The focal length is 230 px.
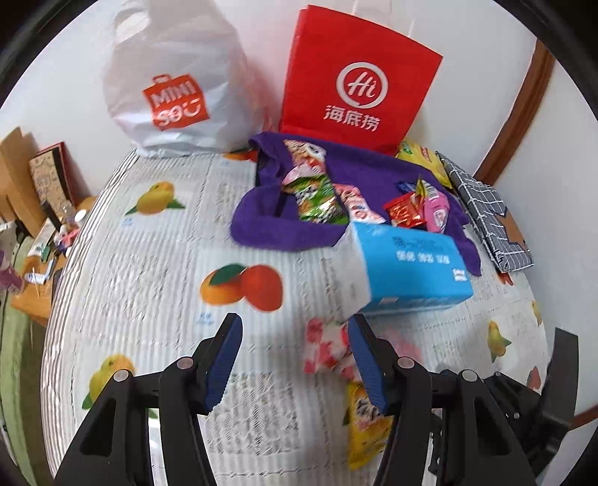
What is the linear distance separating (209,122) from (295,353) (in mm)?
321

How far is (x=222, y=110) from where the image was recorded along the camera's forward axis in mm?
265

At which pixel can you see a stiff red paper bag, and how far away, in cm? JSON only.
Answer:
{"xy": [354, 74], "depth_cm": 25.8}

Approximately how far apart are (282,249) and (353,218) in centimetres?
8.8

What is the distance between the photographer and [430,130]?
1.480 ft

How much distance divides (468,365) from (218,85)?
492mm

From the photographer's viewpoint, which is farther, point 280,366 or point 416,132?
point 416,132

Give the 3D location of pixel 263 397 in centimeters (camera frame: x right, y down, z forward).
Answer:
(-2.6, 11.5, 16.7)

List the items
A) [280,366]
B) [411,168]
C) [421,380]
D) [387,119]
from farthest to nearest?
[411,168] > [387,119] > [280,366] > [421,380]

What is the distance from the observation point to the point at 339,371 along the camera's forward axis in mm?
172

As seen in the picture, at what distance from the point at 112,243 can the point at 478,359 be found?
49.5 centimetres

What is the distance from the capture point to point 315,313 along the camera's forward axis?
221mm

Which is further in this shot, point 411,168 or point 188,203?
point 411,168

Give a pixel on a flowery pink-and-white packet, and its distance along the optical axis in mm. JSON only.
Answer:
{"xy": [323, 349], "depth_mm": 176}

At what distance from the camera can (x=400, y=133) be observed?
340 mm

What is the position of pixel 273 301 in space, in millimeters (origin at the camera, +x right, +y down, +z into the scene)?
(-21, 41, 220)

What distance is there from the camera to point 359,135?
35.1 centimetres

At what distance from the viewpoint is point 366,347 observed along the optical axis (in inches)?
3.44

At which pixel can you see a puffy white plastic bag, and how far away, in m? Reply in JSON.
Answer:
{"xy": [175, 81], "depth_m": 0.203}

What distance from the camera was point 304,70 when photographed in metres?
0.255
